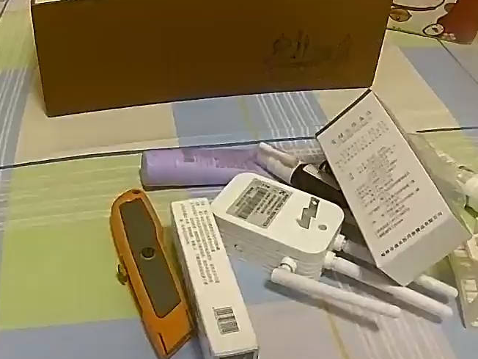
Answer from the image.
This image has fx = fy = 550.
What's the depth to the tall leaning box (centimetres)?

35.0

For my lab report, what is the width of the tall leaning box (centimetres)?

5.9

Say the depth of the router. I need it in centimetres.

37.1

